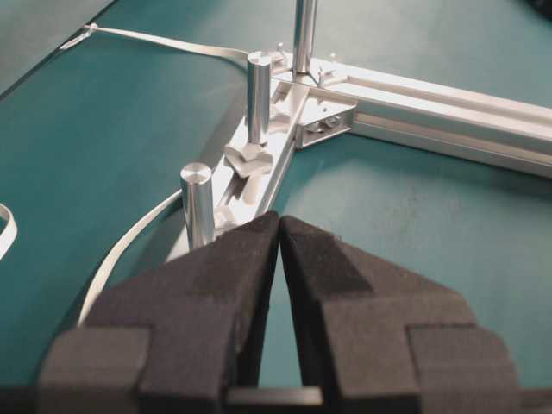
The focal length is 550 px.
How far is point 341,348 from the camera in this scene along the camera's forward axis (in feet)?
0.289

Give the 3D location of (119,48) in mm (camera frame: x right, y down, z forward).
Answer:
(-109, -116, 409)

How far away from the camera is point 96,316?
0.092m

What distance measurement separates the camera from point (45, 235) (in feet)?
0.951

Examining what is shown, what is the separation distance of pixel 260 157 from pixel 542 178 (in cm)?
18.1

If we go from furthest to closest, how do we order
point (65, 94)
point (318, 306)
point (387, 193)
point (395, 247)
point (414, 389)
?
point (65, 94) > point (387, 193) > point (395, 247) > point (318, 306) > point (414, 389)

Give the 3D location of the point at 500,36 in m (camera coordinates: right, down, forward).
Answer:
(0.192, -0.137, 0.447)

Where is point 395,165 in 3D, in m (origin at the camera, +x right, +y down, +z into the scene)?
(0.080, -0.024, 0.338)

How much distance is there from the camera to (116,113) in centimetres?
35.9

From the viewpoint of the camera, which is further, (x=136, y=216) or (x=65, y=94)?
(x=65, y=94)

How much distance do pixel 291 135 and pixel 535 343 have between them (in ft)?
0.545

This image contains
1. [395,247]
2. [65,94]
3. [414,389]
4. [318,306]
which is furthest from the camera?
[65,94]

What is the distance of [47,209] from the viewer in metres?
0.302

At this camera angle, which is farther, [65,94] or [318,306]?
[65,94]

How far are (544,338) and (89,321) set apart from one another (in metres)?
0.242

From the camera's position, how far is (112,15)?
0.438m

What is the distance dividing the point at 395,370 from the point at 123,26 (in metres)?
0.405

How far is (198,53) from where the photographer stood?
1.342 feet

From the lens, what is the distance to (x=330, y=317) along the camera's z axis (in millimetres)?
90

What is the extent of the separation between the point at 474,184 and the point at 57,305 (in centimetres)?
24.4

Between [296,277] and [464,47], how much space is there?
0.368 meters

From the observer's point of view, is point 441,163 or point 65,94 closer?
point 441,163

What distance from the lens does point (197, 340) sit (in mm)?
90
